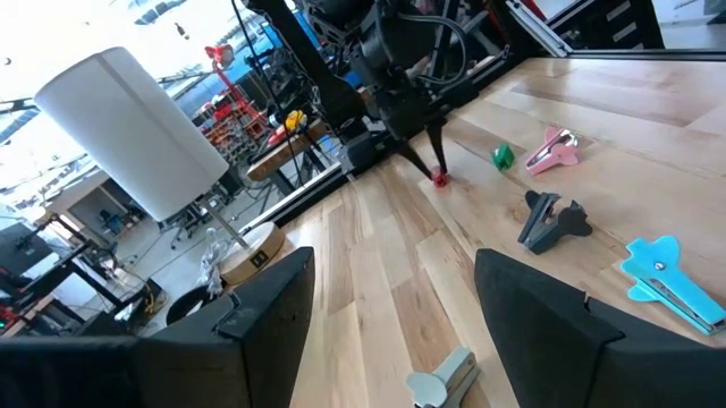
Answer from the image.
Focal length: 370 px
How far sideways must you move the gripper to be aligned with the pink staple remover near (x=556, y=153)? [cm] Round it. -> right by 19 cm
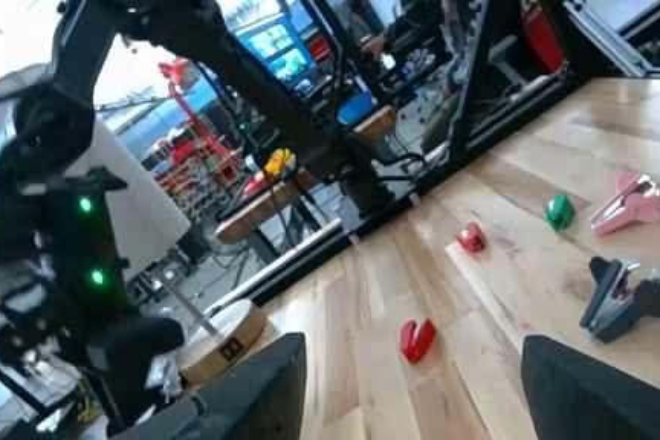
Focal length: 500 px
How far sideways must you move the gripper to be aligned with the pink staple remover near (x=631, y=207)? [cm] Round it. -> right by 19 cm
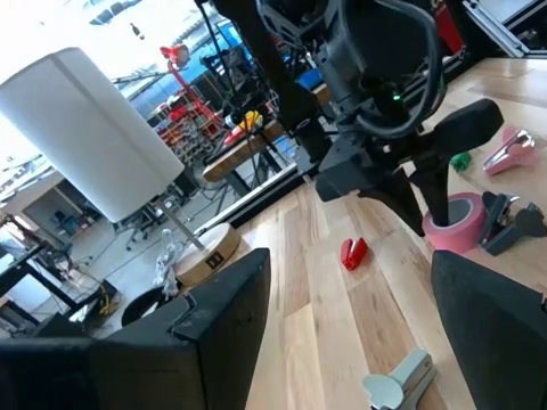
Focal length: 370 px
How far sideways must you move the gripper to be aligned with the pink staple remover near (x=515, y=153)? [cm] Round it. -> right by 19 cm
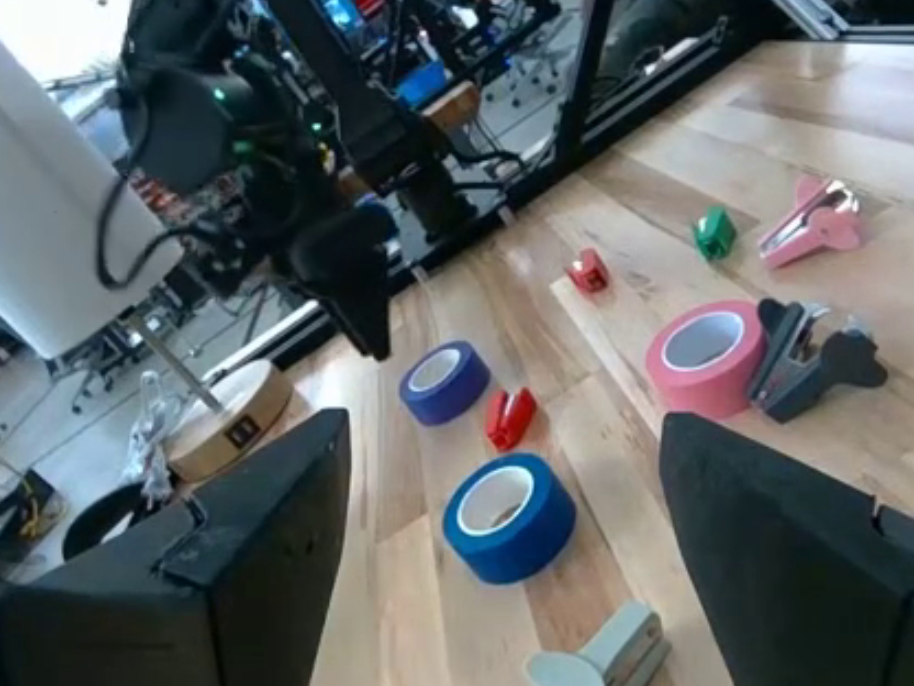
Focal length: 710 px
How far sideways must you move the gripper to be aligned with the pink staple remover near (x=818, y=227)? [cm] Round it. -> right by 19 cm
